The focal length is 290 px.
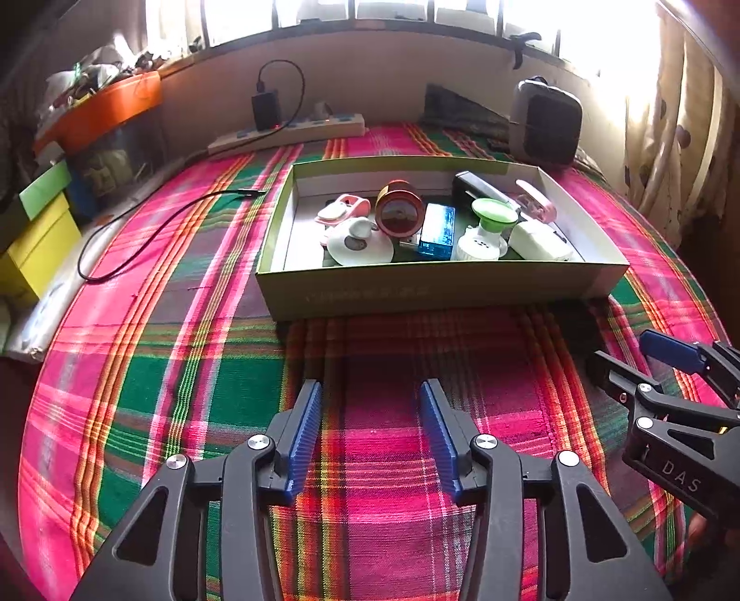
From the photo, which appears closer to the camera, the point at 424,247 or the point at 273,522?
the point at 273,522

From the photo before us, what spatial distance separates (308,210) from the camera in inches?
8.88

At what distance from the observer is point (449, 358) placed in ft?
0.453

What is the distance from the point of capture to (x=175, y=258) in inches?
7.85

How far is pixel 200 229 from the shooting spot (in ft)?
0.731

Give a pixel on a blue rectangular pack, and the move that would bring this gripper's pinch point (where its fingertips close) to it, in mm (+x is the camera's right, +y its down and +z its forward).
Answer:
[437,230], offset (45, -90, 48)

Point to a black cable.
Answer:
(146, 242)

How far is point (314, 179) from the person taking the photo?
9.00 inches

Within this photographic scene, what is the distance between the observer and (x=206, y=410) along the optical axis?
0.395ft

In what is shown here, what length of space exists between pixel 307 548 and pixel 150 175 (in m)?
0.605

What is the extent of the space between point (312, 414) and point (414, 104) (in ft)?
1.802

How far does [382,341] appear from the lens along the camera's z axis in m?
0.145

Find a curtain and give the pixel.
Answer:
(671, 139)

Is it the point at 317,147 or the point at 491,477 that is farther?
the point at 317,147

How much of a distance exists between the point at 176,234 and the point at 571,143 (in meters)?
0.523

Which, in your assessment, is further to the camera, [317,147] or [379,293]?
[317,147]

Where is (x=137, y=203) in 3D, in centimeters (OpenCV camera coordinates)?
(-35.5, -16.9, 30.4)

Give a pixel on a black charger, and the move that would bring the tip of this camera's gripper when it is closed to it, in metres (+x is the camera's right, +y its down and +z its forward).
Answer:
[266,109], offset (-0.161, -0.356, 0.210)

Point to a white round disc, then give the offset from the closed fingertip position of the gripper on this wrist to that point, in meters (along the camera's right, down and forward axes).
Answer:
(359, 243), offset (-0.006, -0.076, 0.031)

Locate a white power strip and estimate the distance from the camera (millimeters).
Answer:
(287, 132), 360 millimeters

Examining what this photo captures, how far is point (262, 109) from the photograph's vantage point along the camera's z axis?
0.339 metres

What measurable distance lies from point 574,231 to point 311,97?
47.9 cm

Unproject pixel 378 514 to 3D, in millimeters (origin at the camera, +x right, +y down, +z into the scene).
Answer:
(4, 79, 93)
